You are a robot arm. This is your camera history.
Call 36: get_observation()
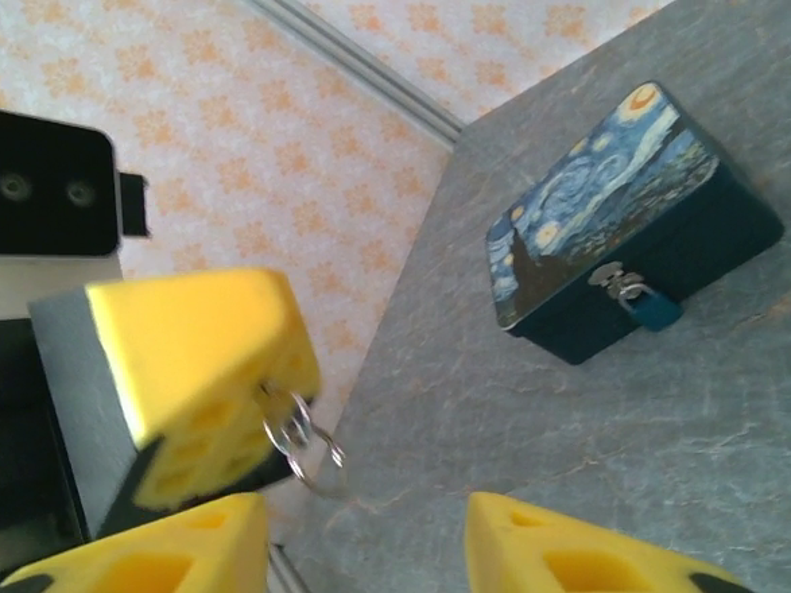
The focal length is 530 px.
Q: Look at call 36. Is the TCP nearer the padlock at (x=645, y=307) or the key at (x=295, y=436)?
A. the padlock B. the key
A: B.
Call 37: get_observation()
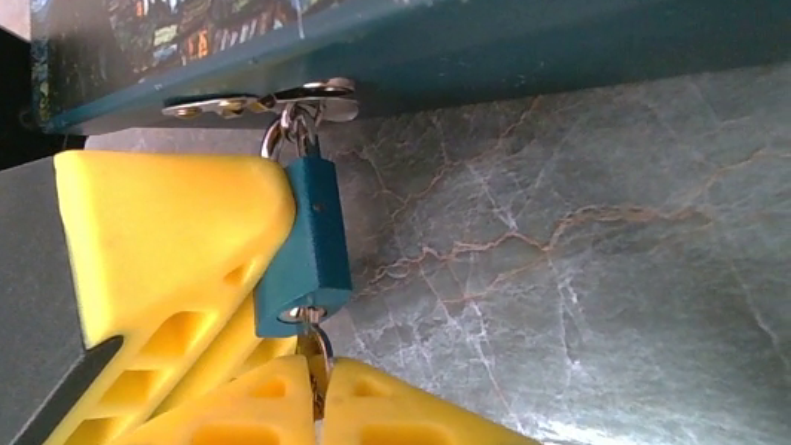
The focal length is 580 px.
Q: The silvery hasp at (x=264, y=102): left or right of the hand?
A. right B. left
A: B.
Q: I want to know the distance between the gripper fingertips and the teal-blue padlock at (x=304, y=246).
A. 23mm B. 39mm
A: A.
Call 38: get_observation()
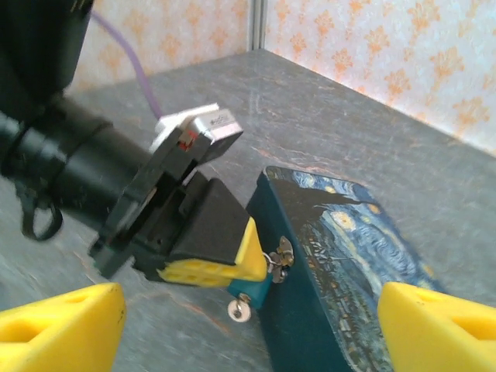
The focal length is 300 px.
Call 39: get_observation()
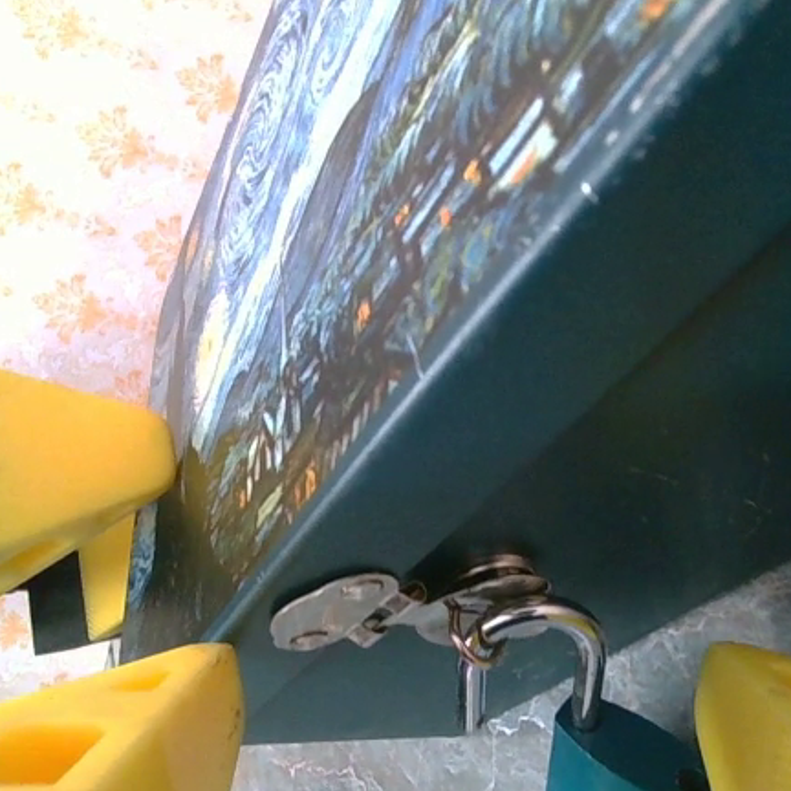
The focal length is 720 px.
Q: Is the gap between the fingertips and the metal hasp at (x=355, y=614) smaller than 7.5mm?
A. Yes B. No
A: B.
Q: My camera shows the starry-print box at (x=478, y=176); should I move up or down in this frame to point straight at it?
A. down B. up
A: B.
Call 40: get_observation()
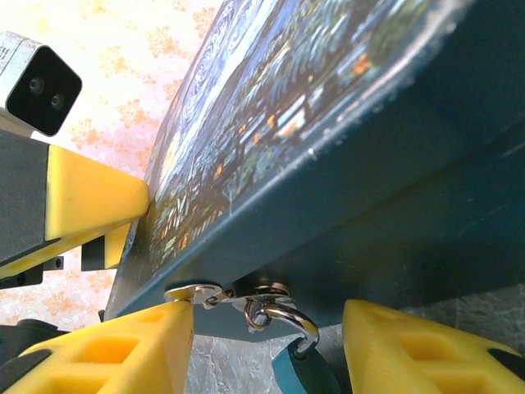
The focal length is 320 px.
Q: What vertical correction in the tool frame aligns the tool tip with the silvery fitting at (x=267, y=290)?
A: up: 10mm
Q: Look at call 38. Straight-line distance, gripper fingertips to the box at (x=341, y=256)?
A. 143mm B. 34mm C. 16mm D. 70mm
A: A.
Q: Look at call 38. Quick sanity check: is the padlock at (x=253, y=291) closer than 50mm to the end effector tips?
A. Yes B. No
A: B.
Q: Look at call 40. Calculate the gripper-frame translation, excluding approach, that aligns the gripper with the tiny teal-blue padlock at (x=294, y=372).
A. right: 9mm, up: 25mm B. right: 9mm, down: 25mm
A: B.
